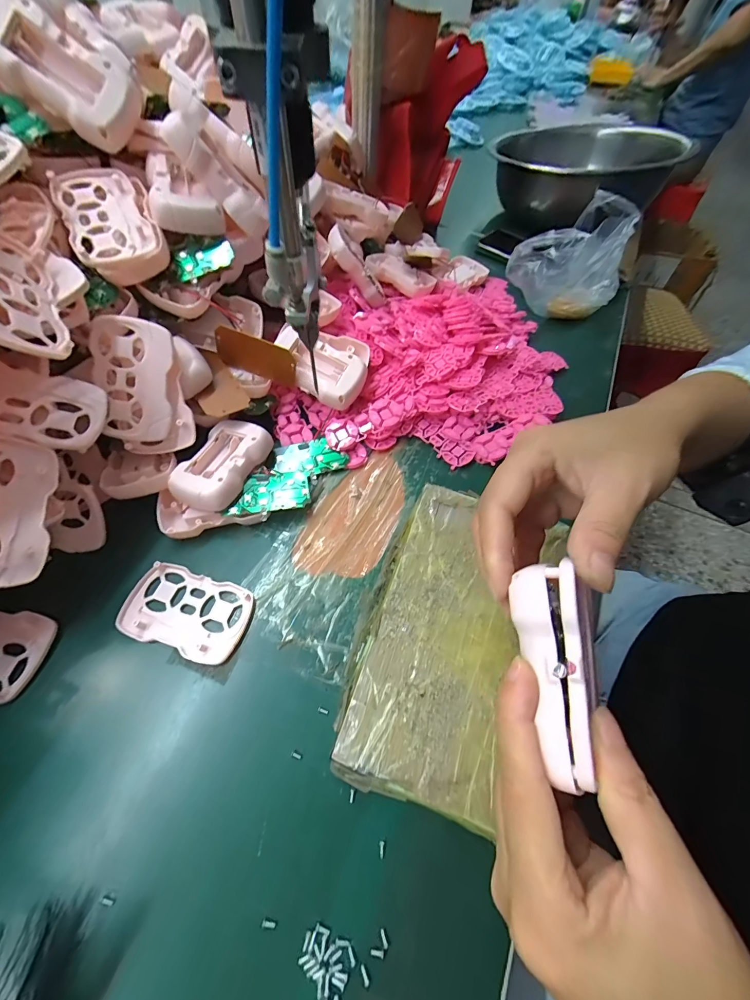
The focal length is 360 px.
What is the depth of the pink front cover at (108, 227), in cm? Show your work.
Edge pixels: (86, 168), (134, 285)
Real span: about 9.6 cm
Apparent span = sqrt((134 - 86)^2 + (285 - 168)^2) = 126 px
Depth = focal length * real span / apparent span = 360 * 9.6 / 126 = 27.4 cm
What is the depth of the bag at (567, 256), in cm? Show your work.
Edge pixels: (522, 295), (640, 215)
Real span: about 18.8 cm
Apparent span = sqrt((640 - 522)^2 + (295 - 215)^2) = 143 px
Depth = focal length * real span / apparent span = 360 * 18.8 / 143 = 47.3 cm
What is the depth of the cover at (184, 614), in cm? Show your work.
Edge pixels: (131, 591), (243, 635)
Real span: about 8.7 cm
Apparent span = sqrt((243 - 131)^2 + (635 - 591)^2) = 120 px
Depth = focal length * real span / apparent span = 360 * 8.7 / 120 = 26.1 cm
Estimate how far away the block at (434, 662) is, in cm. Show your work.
Edge pixels: (473, 498), (398, 799)
Real span: about 21.7 cm
Apparent span = sqrt((473 - 398)^2 + (799 - 498)^2) = 310 px
Depth = focal length * real span / apparent span = 360 * 21.7 / 310 = 25.2 cm
